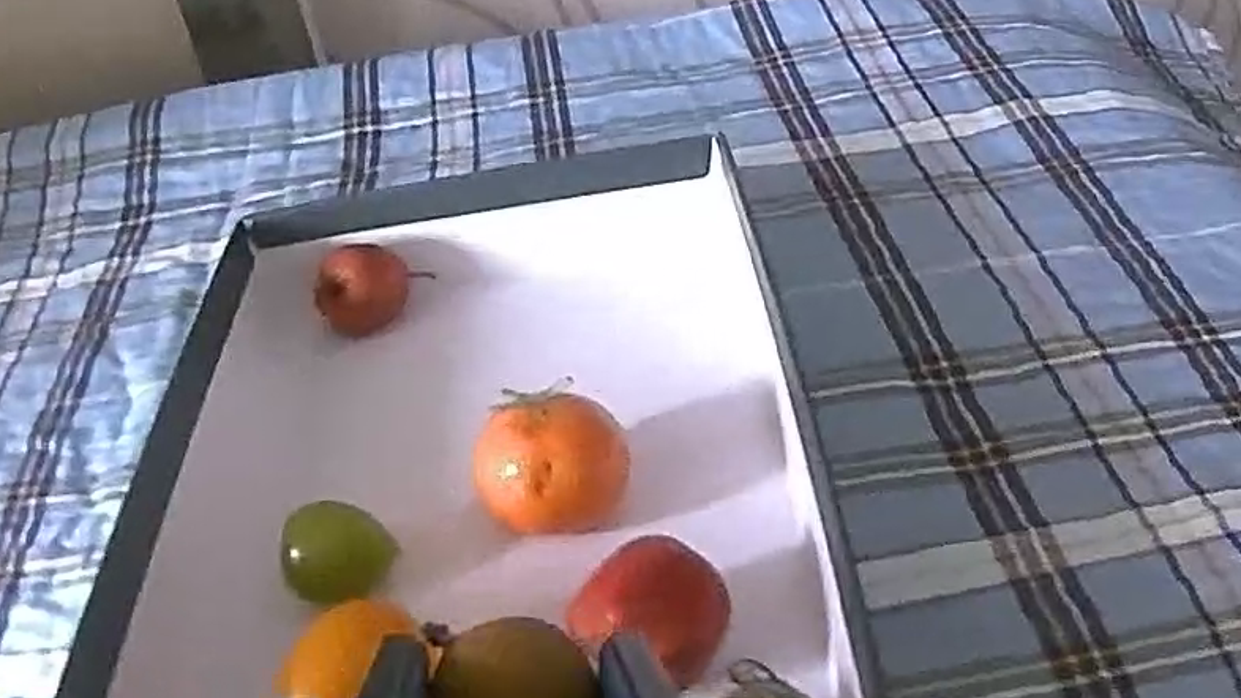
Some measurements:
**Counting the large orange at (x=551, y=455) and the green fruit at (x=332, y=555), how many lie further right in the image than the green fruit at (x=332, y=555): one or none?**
one

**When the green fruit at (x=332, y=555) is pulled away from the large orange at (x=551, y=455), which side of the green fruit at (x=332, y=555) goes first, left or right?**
left

